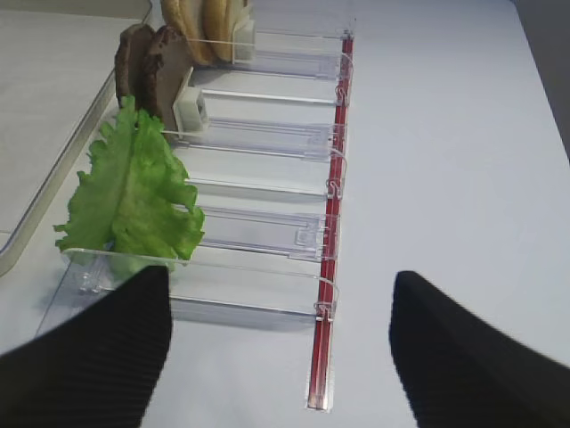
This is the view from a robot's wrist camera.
Query: Between the green lettuce leaf near (x=134, y=195) and the spot at (x=52, y=215), how much farther out is the latter in cm?
Result: 6.6
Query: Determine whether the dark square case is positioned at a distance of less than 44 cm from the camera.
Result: No dark square case visible.
Query: Compare the depth of the spot at (x=171, y=162) and the spot at (x=419, y=35); which is closer to the camera?
Result: spot at (x=171, y=162)
